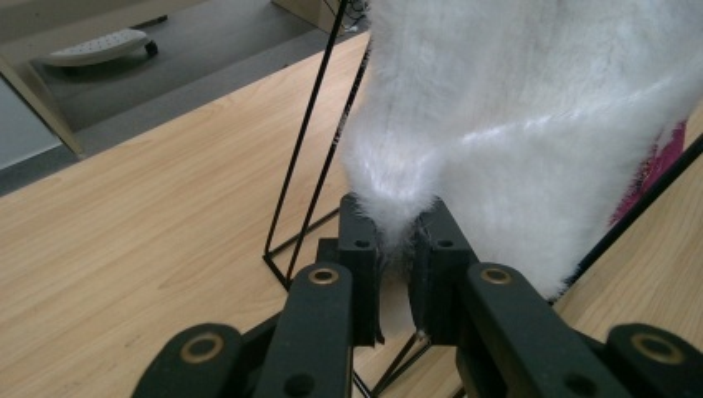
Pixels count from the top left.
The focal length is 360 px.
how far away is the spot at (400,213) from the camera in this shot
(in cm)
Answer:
8.8 centimetres
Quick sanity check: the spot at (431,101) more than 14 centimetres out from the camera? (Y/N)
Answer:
N
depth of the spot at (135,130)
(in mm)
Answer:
1279 millimetres
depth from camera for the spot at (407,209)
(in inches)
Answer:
3.5 inches
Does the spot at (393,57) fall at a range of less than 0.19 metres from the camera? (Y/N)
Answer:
Y
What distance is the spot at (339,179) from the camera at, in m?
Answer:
0.326 metres
